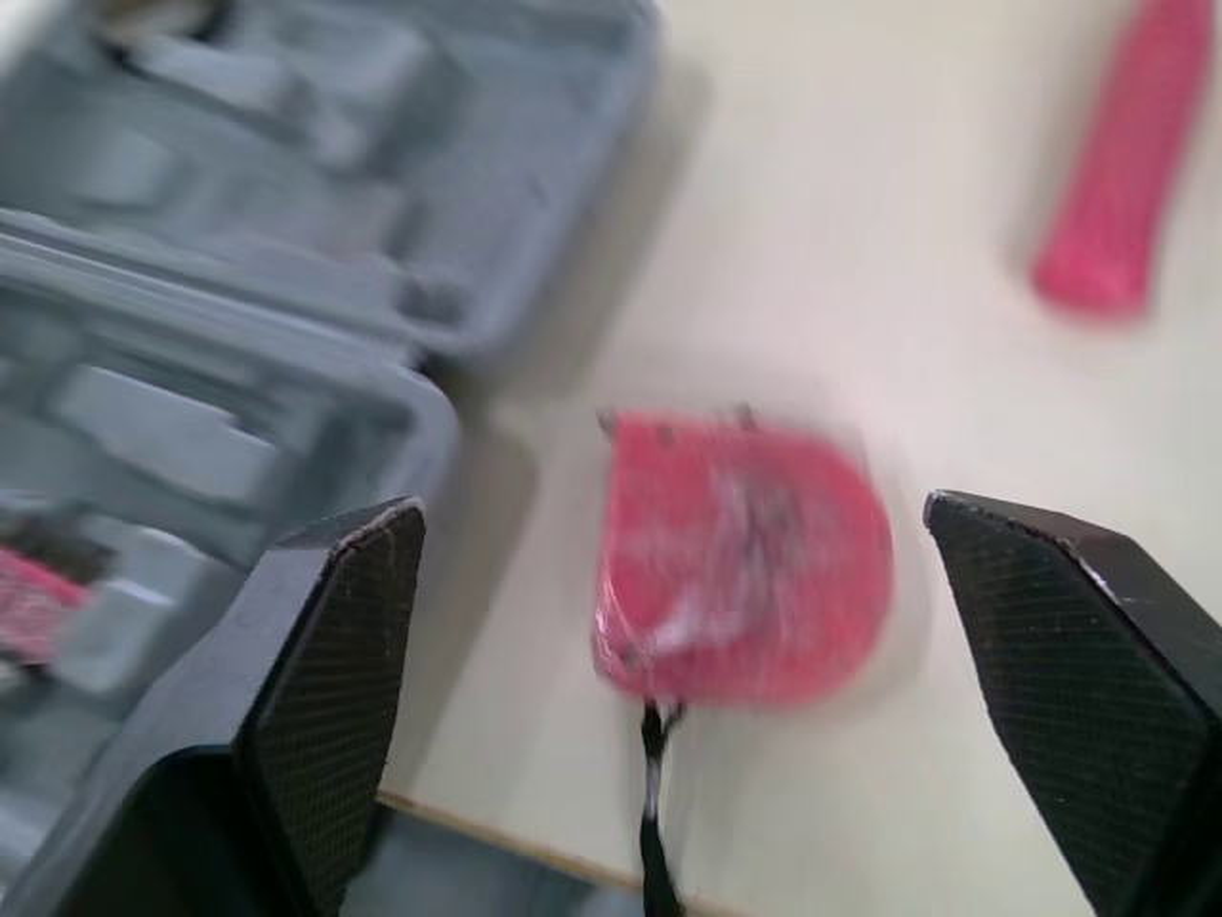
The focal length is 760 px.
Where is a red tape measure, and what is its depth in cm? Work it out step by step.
Pixel: (755, 562)
Edge pixels: (600, 555), (892, 568)
Apparent size = sqrt((892 - 600)^2 + (568 - 555)^2) = 292 px
Physical size ≈ 5.8 cm
Distance from the camera = focal length * physical size / apparent size = 760 * 5.8 / 292 = 15.1 cm
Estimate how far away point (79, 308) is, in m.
0.199
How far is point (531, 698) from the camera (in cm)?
15.4
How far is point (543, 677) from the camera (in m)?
0.155
